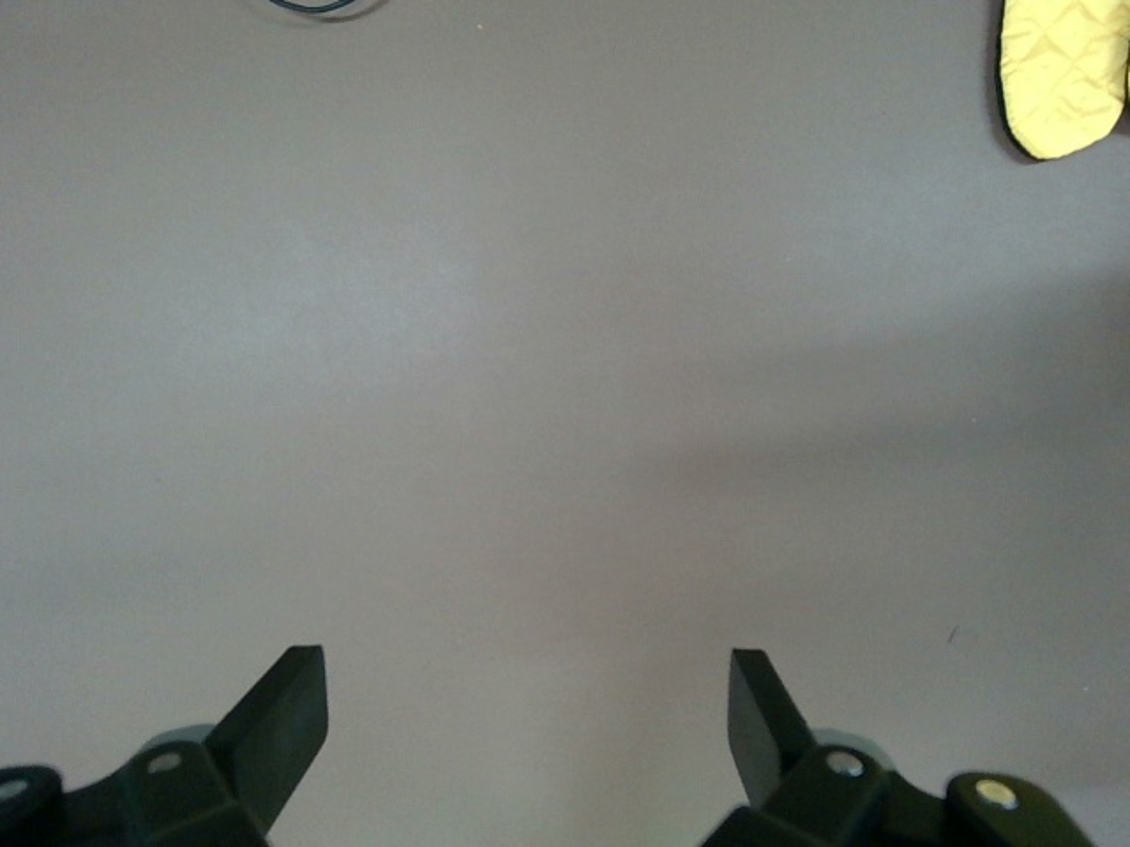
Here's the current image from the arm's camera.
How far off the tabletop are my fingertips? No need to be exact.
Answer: 18 inches
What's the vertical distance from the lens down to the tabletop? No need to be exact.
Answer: 24 inches
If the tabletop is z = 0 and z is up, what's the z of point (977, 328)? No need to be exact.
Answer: 0 inches
